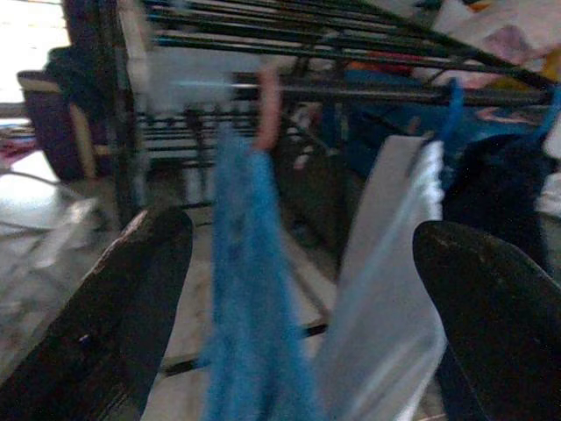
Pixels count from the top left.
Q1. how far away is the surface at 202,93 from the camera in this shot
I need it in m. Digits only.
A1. 0.231

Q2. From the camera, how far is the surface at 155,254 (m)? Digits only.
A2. 0.074

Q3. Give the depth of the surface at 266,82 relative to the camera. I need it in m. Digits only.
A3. 0.250

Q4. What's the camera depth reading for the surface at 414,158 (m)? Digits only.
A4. 0.392

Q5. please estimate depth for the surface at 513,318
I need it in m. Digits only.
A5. 0.065

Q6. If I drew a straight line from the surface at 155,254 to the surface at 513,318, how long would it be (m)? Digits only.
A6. 0.070

